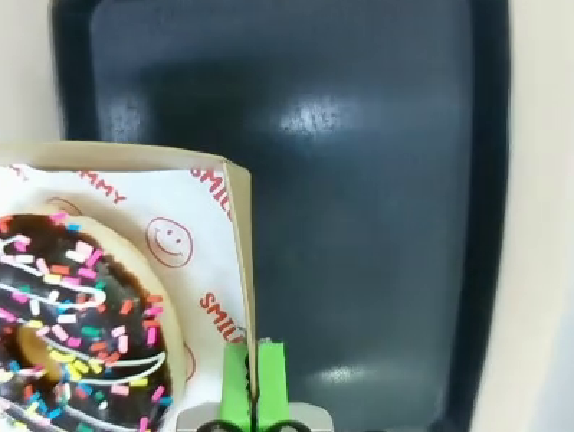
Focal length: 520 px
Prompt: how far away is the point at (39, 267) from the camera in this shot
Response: Approx. 0.146 metres.

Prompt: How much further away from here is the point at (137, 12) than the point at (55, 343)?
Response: Approx. 0.153 metres.

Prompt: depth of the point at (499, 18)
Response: Approx. 0.302 metres.

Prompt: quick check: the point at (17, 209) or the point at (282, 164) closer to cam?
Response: The point at (17, 209).

